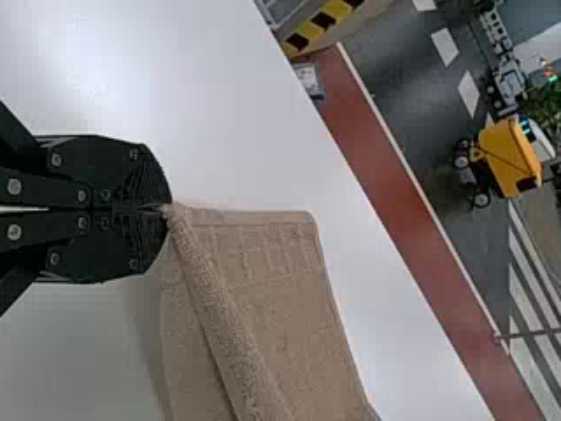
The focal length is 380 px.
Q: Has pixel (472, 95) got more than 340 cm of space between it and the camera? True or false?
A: true
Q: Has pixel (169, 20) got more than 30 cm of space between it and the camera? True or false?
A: true
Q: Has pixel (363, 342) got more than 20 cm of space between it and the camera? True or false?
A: true
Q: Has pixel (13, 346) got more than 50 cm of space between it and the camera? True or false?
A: false
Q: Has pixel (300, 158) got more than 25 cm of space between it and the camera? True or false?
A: true
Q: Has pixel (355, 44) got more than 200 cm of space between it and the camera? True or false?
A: true
